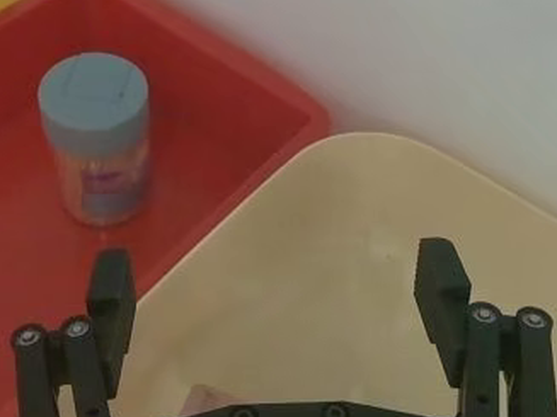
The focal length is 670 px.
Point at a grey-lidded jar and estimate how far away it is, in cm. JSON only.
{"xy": [92, 96], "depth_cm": 29.8}
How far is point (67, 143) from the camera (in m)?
0.296
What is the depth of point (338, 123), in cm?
35.7
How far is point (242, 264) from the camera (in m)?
0.303
